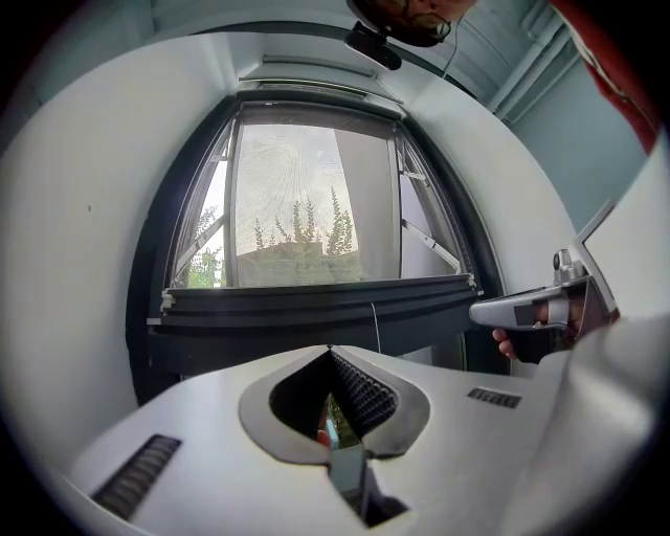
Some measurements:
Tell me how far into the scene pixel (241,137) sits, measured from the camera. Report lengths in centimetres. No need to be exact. 46 centimetres or so.
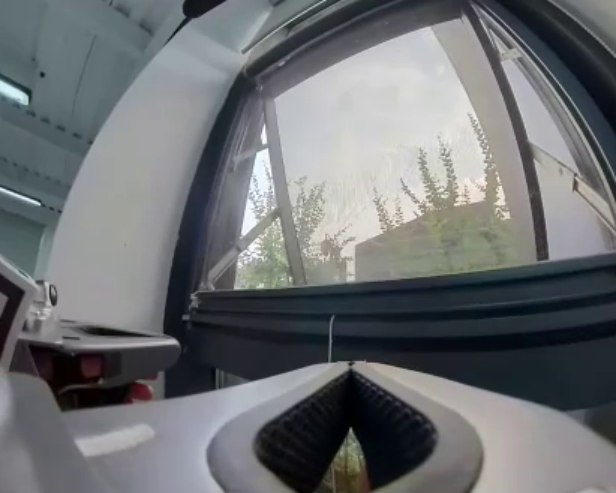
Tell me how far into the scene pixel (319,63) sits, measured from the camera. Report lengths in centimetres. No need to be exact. 60 centimetres or so.
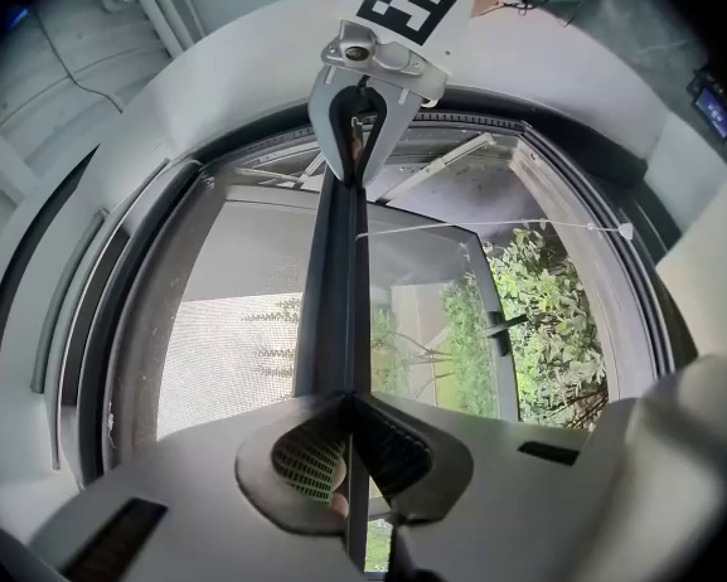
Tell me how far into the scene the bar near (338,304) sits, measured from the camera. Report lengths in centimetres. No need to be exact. 12 centimetres or so.
